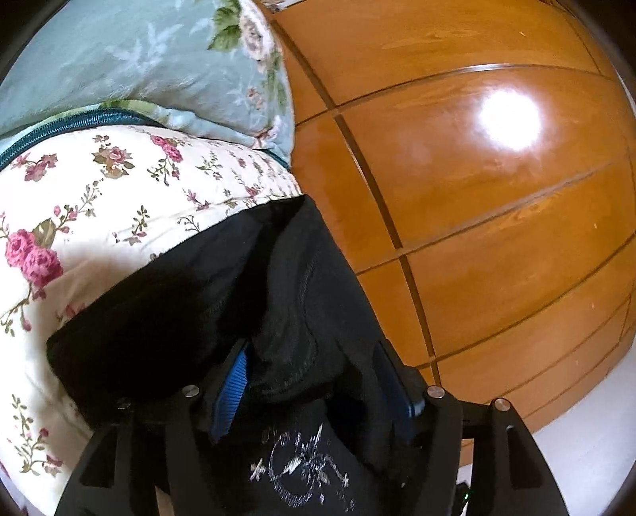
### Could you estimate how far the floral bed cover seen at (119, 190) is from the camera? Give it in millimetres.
90

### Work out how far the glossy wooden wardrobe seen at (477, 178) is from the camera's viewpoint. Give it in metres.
0.465

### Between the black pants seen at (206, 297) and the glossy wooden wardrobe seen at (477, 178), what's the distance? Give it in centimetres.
62.7

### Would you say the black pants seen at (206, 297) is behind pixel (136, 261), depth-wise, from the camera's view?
Yep

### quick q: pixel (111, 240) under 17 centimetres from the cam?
Yep

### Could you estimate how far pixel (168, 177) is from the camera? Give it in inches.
5.0

